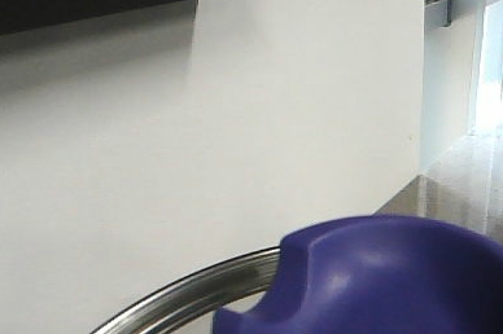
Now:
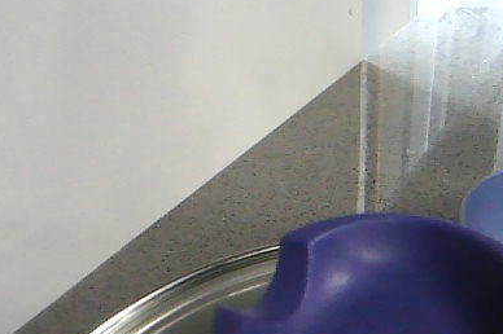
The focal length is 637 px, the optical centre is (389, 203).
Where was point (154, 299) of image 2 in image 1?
moved
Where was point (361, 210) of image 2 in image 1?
hidden
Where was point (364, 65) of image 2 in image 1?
[422, 179]
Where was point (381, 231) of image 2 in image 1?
moved
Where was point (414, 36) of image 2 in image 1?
[466, 151]
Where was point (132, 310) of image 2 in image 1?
moved
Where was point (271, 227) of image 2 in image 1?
hidden
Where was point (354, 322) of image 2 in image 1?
moved
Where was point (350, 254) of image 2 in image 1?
moved
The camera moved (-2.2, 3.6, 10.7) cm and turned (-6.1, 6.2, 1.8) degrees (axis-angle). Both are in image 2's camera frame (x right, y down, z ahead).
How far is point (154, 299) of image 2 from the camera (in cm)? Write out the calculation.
Match in image 1: it moved, so can't triangulate
Depth ≈ 18.2 cm
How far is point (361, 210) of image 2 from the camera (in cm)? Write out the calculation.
Match in image 1: hidden, so can't triangulate
Depth ≈ 48.2 cm
